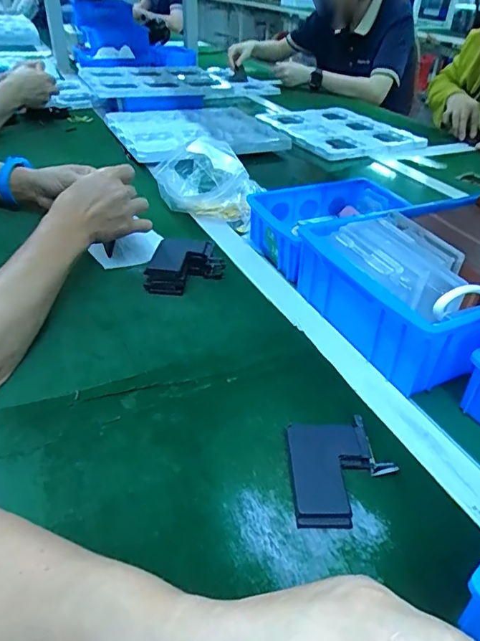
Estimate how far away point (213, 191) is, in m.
0.639
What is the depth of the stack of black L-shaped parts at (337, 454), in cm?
34.6
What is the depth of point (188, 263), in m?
0.523
